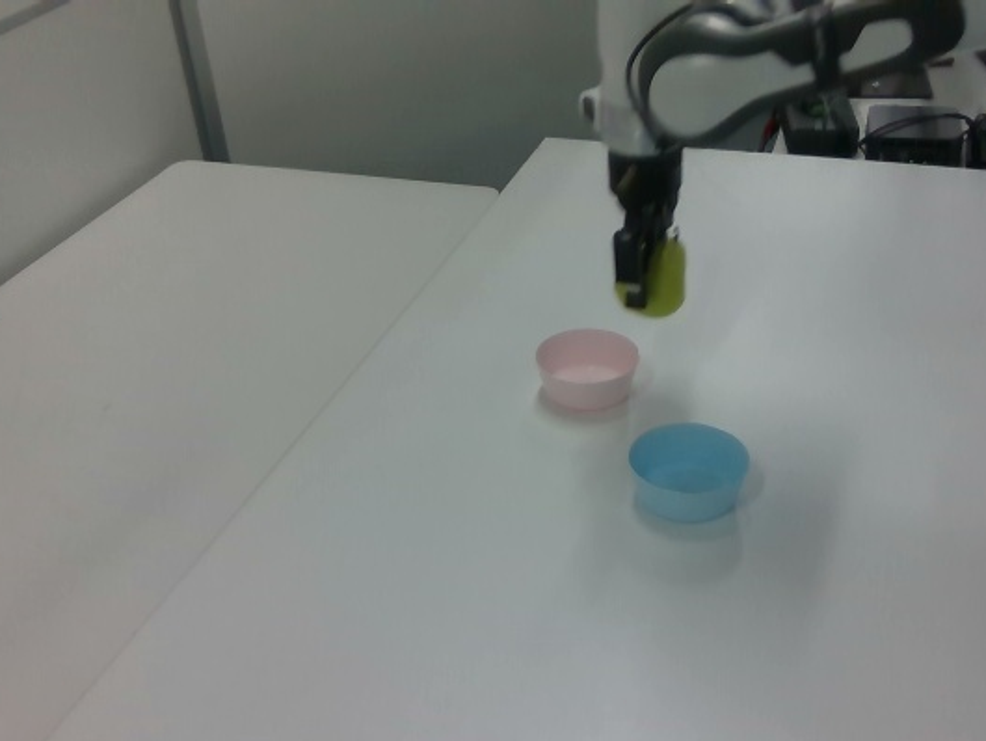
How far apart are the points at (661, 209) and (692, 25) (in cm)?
25.8
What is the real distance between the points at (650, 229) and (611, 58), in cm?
18.6
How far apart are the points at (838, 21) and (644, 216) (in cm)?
30.7
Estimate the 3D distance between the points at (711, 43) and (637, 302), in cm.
33.2
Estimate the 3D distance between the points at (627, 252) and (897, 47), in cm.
34.2
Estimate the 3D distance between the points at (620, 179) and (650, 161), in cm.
3.6
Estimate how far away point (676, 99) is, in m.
0.937
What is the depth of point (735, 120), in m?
0.940
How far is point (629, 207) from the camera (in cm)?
113.8
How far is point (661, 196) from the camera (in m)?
1.126
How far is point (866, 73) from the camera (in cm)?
88.1
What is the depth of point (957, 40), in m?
0.853
